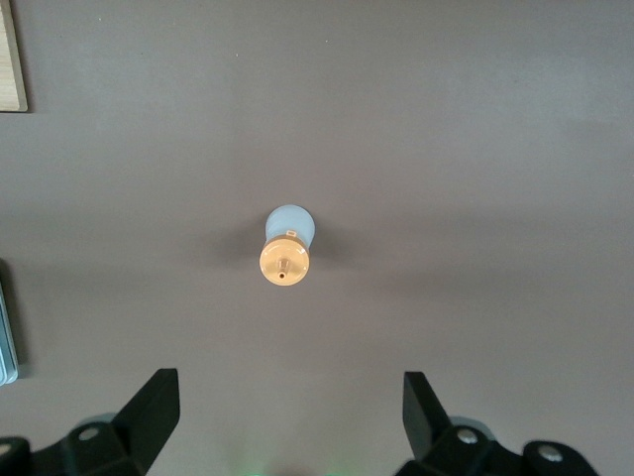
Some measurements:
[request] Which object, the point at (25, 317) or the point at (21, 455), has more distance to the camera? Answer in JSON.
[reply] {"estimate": "point at (25, 317)"}
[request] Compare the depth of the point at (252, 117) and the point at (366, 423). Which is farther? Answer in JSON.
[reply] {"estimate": "point at (366, 423)"}
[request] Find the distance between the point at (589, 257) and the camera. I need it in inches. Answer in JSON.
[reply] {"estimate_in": 23.2}
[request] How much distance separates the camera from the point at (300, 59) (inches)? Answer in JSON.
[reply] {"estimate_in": 19.8}
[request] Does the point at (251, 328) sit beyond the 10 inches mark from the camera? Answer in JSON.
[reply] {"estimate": true}
